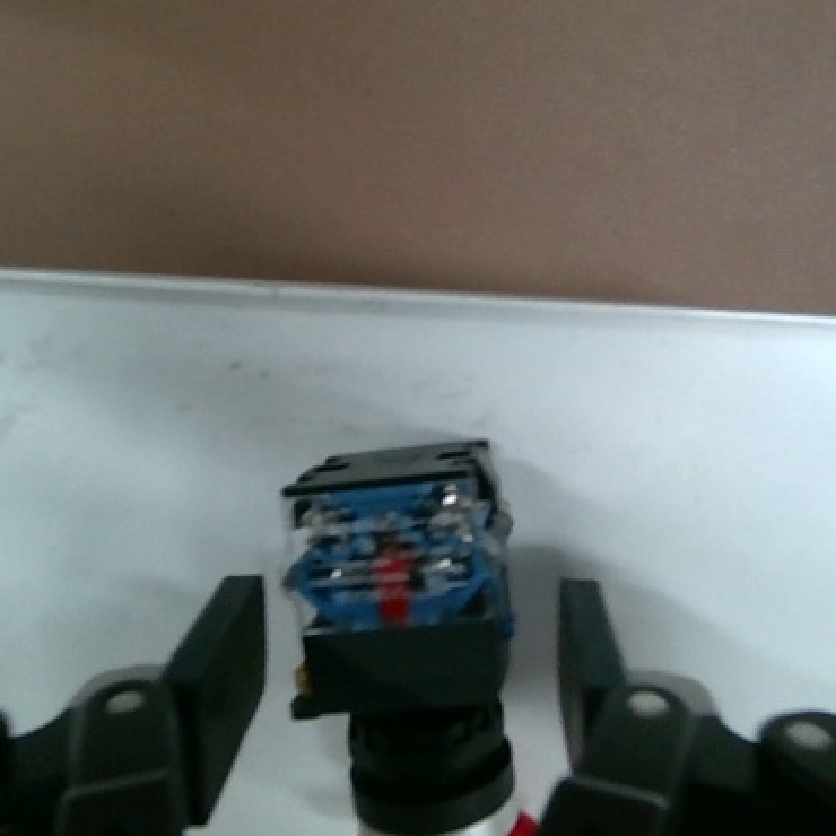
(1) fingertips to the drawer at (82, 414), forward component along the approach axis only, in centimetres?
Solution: 5.9 cm
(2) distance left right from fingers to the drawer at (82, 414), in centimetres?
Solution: left 8.7 cm
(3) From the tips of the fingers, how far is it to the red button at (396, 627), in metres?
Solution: 0.010 m
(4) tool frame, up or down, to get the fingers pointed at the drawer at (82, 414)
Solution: up
